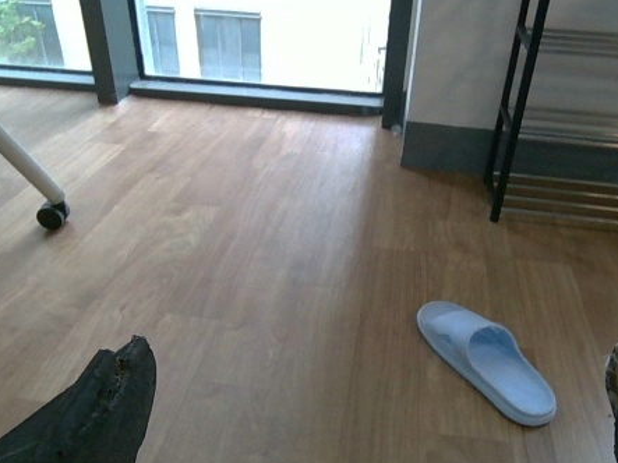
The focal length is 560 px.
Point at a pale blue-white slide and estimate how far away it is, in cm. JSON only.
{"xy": [473, 345], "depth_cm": 77.9}
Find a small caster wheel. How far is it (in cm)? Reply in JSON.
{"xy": [52, 215], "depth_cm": 107.4}
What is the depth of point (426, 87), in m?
1.223
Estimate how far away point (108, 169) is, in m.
1.319
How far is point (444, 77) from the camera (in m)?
1.211
